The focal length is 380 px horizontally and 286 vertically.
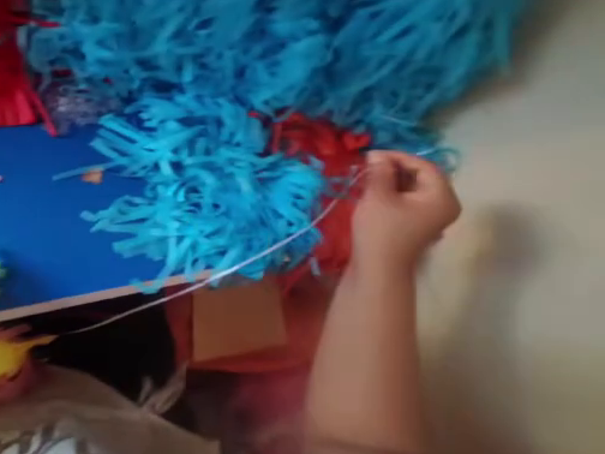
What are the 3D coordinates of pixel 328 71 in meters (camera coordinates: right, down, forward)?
(0.036, -0.226, 0.423)

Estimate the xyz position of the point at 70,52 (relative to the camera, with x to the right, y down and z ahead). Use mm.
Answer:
(-236, -244, 319)

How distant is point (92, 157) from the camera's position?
364mm

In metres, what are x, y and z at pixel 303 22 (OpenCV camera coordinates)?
(0.012, -0.259, 0.346)

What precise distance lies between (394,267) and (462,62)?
290 millimetres

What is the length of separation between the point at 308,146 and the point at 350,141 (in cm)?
5.1

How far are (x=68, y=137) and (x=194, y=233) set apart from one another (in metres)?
0.197

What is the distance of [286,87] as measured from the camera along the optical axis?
1.312ft

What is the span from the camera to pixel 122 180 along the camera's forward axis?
379 mm

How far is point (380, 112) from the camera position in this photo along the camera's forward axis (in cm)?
49.3

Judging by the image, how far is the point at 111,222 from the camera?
14.40 inches

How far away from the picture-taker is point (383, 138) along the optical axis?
0.530 metres

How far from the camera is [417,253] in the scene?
0.380 metres

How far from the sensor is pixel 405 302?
393 millimetres

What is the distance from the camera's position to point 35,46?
0.968 feet
